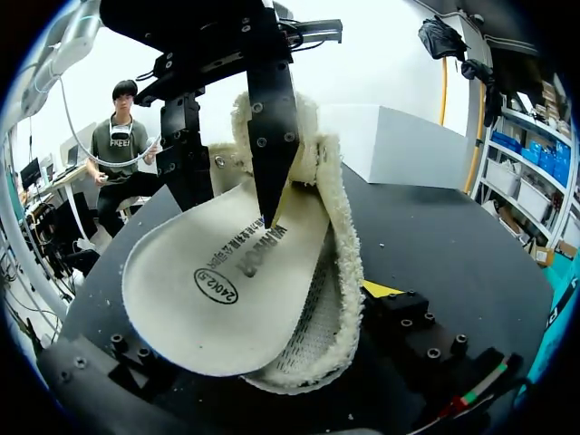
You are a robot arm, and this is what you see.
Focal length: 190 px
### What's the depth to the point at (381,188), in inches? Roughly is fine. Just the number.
12

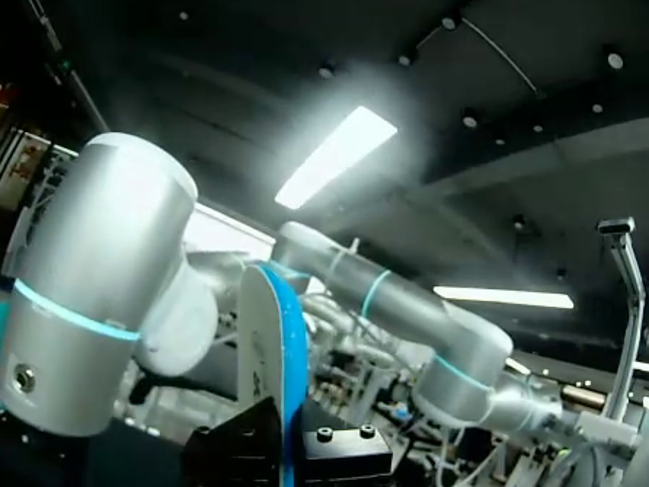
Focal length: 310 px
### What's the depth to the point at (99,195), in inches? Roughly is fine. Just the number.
5

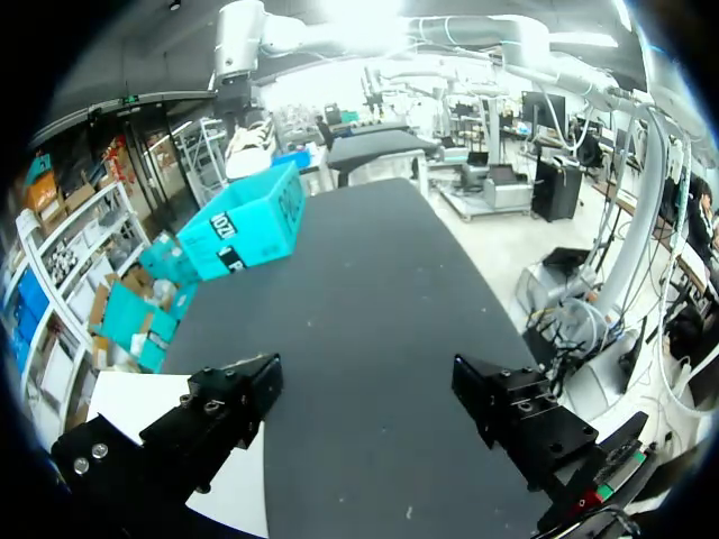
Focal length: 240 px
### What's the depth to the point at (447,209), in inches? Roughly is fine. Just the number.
82

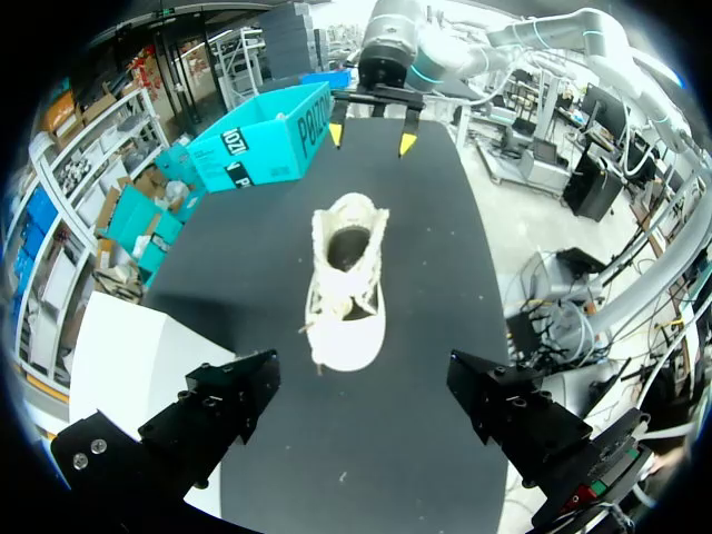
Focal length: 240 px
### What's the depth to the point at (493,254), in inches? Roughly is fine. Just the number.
48

